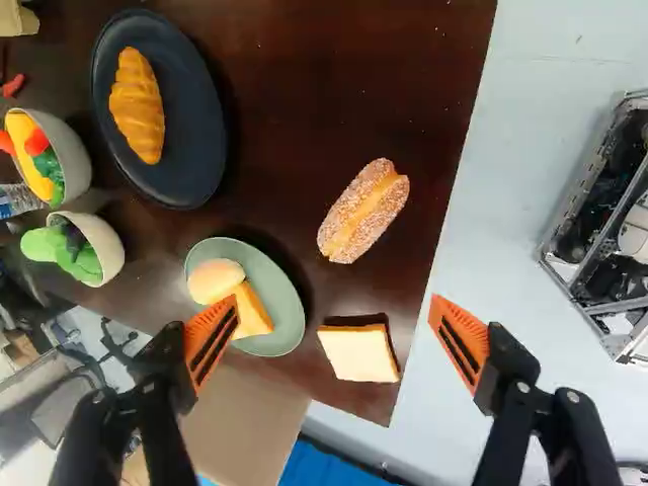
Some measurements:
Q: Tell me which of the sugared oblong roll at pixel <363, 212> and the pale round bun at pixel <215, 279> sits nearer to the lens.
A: the sugared oblong roll
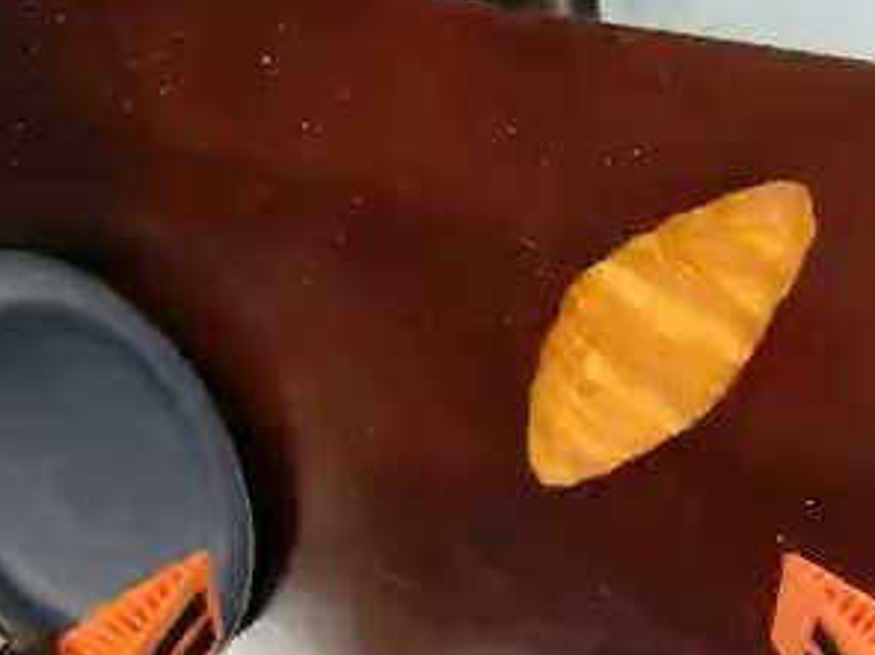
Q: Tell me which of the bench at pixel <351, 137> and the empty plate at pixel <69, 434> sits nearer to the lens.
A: the bench
